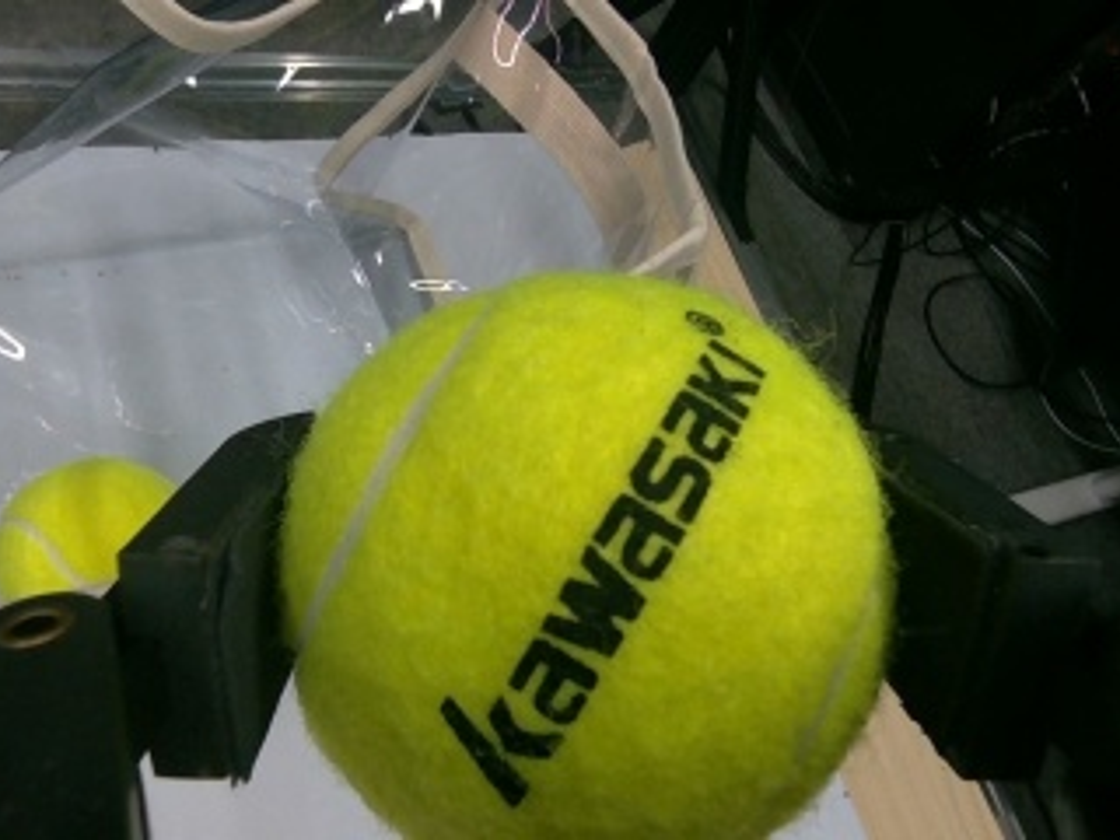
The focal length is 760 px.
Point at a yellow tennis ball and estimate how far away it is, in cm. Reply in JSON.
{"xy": [589, 582], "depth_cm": 6.4}
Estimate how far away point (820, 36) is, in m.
1.374
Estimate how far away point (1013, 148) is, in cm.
157.4
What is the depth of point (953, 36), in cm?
121.3
